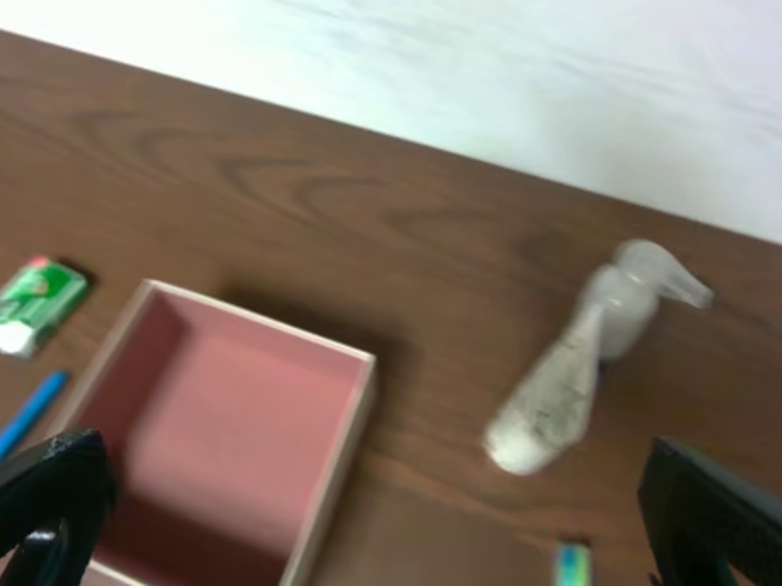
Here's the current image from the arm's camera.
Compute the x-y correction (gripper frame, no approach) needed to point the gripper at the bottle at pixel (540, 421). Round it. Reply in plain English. You'd move 4 inches right and 5 inches down.
